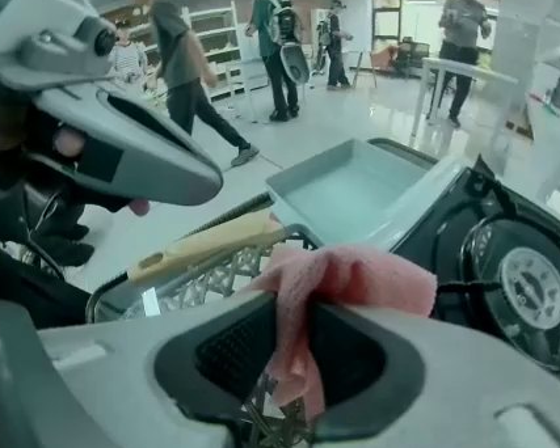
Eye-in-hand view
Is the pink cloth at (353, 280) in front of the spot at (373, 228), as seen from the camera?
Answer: Yes.
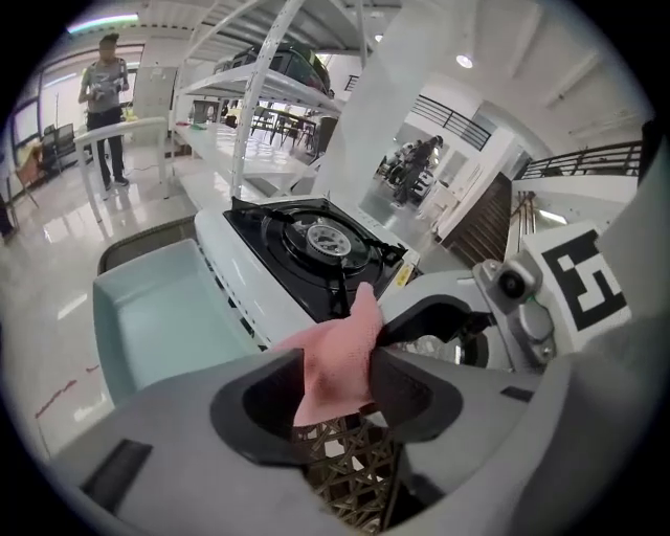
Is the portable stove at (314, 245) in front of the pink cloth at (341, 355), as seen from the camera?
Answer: No.
